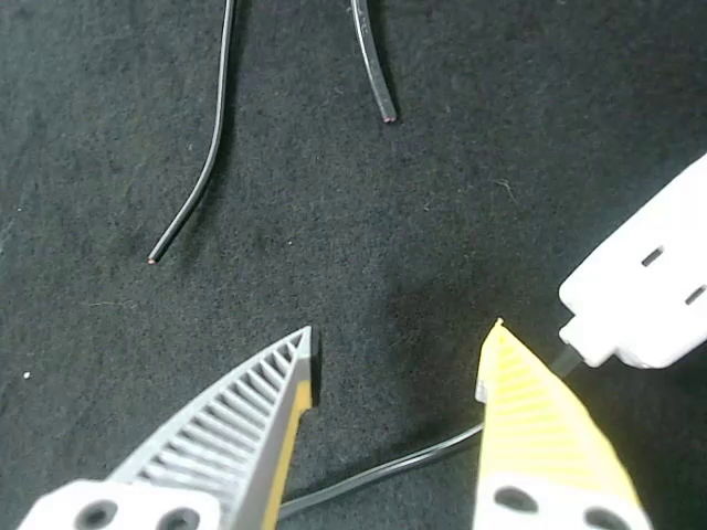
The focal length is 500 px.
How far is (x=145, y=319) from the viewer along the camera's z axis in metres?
0.176

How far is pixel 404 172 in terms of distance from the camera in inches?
6.20

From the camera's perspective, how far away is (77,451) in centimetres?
17.6

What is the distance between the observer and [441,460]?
0.470 feet

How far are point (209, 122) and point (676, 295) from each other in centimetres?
15.1

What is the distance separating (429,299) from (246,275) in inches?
2.38

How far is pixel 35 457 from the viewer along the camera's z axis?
18.0 cm

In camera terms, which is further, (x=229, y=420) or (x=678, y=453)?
(x=678, y=453)

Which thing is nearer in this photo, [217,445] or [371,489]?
[217,445]

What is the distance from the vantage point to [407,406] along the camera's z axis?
14.8 cm

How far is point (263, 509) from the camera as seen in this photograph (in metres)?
0.084

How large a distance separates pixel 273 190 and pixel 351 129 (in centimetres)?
3.3

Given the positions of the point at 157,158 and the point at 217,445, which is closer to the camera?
the point at 217,445

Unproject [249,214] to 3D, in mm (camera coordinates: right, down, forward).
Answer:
(-31, -15, 170)

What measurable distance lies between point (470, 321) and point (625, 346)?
0.040 m

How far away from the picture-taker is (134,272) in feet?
0.589

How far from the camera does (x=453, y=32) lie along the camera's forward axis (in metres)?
0.159

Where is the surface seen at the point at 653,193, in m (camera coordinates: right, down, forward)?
(0.085, -0.018, 0.138)

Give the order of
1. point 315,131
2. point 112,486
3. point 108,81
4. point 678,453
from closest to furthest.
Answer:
point 112,486, point 678,453, point 315,131, point 108,81

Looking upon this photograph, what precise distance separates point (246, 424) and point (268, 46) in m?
0.135

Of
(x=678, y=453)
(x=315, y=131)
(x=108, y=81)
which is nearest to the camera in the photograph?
(x=678, y=453)

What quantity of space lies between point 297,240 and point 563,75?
0.094m

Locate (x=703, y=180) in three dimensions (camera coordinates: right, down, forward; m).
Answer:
(0.086, -0.018, 0.119)
